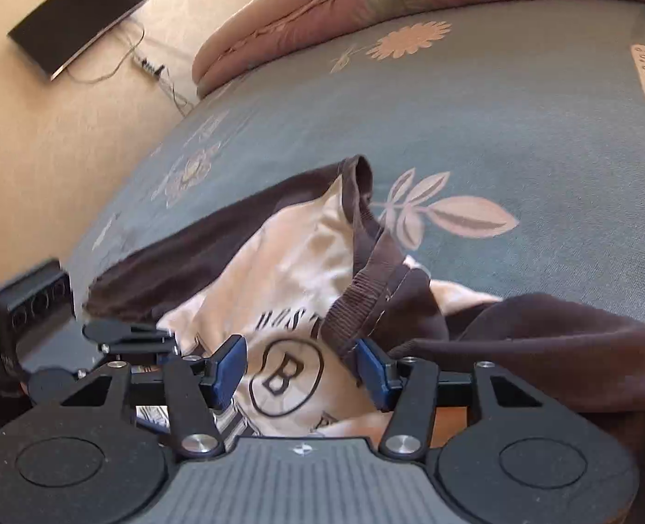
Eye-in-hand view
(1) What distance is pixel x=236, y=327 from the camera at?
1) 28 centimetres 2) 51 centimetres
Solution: 1
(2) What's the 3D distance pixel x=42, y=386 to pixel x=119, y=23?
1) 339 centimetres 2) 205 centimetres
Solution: 2
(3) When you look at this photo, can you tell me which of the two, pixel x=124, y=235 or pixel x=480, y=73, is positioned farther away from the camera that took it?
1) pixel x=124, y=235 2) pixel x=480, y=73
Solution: 1
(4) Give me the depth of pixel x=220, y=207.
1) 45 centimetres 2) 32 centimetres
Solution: 1
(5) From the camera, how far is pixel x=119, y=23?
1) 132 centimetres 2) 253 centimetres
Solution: 1
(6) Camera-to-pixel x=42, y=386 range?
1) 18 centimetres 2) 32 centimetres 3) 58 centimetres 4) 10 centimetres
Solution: 1
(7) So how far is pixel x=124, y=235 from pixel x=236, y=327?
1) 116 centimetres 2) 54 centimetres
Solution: 2
